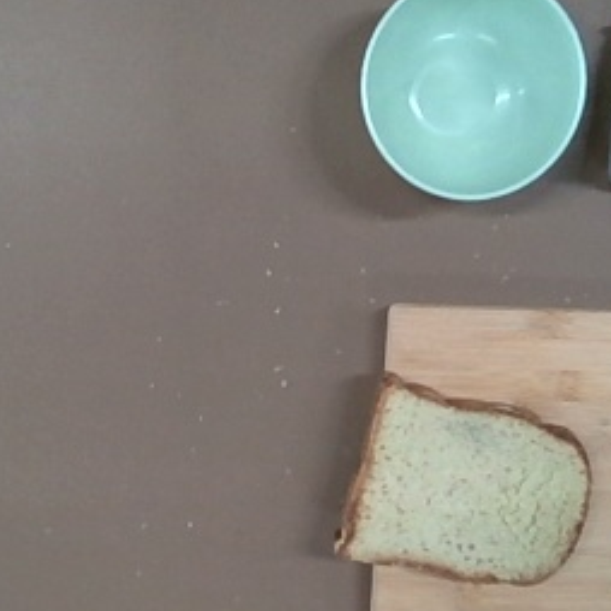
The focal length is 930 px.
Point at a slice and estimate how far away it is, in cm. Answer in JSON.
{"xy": [470, 489], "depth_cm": 55.7}
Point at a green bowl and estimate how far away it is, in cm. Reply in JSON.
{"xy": [477, 56], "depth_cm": 52.6}
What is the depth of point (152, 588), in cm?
60.2
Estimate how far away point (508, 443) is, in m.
0.551
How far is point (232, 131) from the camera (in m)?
0.551
